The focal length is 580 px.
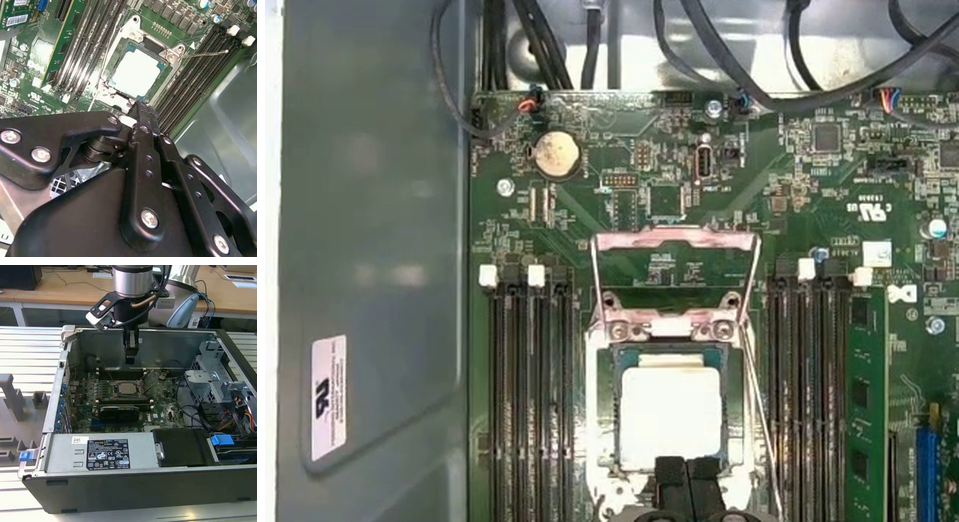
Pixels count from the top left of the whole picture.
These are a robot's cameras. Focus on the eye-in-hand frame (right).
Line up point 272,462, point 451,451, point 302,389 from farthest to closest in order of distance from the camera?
1. point 451,451
2. point 302,389
3. point 272,462

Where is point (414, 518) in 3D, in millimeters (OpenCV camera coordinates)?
(-71, 93, 216)

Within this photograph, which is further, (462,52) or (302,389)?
(462,52)

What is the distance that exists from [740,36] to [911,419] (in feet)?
0.644

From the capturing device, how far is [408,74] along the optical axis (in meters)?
0.206

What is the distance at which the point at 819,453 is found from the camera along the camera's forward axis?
0.831 feet

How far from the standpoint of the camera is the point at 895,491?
253 mm

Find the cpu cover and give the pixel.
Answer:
(675, 240)

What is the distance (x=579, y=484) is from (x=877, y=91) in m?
0.217

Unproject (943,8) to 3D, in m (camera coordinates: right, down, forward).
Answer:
(0.163, -0.124, 0.271)

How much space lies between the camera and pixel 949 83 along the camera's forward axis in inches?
10.54

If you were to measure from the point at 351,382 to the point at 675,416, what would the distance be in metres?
0.135

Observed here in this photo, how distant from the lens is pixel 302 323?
14.5 centimetres

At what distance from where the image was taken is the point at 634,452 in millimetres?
253

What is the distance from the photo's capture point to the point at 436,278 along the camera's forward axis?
236 mm

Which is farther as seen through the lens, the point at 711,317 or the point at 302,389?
the point at 711,317

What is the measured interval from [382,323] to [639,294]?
0.369 feet

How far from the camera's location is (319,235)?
0.150 metres
